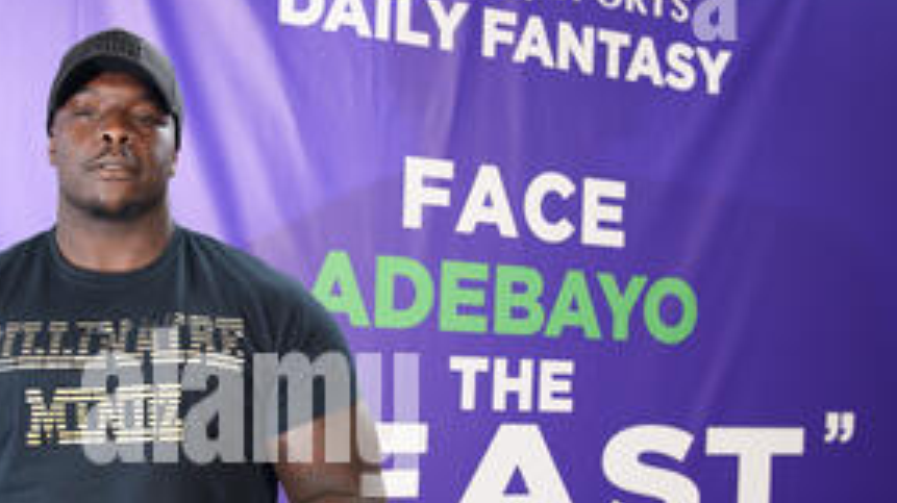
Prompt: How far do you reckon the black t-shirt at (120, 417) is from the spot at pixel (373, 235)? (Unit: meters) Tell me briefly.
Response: roughly 0.81 metres

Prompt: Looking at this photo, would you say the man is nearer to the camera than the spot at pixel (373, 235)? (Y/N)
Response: Y

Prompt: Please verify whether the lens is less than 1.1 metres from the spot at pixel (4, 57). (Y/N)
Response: N

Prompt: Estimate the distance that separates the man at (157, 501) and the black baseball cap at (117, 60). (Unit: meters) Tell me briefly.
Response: I'd say 0.57 metres.

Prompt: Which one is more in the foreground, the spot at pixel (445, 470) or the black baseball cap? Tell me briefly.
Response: The black baseball cap sits closer.

